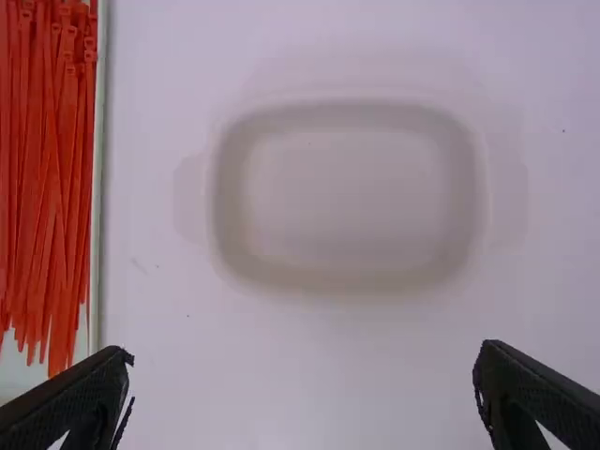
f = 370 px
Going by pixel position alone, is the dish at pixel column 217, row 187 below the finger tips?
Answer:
no
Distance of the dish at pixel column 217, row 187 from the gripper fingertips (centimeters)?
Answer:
19.3
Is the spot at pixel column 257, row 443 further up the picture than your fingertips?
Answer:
no
